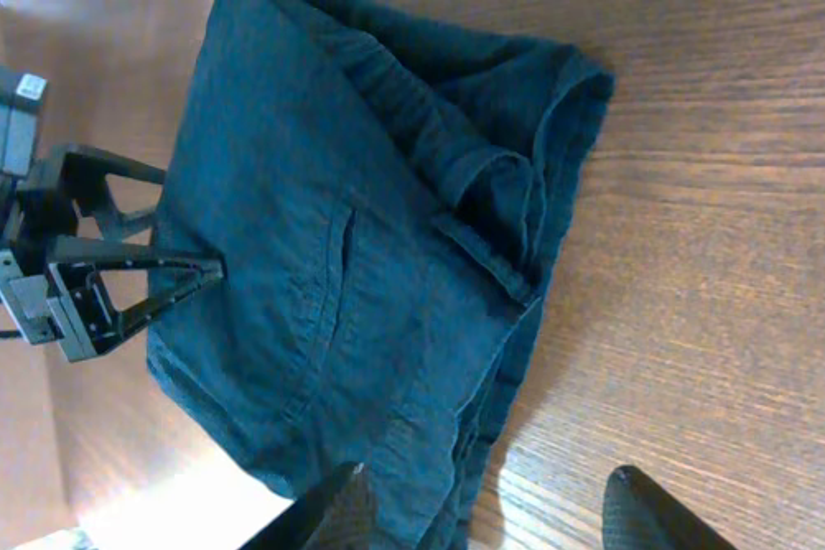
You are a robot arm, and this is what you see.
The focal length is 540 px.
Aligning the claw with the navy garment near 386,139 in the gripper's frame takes 0.048 m left and 0.034 m up.
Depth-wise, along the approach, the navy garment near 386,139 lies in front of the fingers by 0.185 m.
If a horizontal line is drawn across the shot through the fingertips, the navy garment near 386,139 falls above it.
